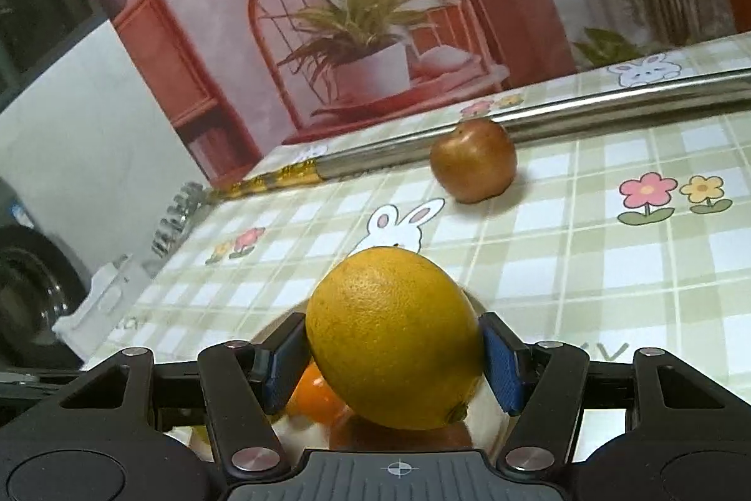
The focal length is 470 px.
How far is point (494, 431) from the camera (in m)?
0.187
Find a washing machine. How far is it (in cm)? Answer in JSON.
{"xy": [15, 282], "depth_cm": 113.5}
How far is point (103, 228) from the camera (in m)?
1.382
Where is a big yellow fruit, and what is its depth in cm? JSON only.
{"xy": [392, 330], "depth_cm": 11.7}
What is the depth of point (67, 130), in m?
1.231
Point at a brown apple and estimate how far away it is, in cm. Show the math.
Pixel: (472, 161)
Endpoints: (442, 185), (509, 137)
Size in the image = √((509 - 442)² + (185 - 137)²) = 82 px
Real size ≈ 6.3 cm
Depth = focal length × real size / size in the image = 470 × 6.3 / 82 = 36.1 cm
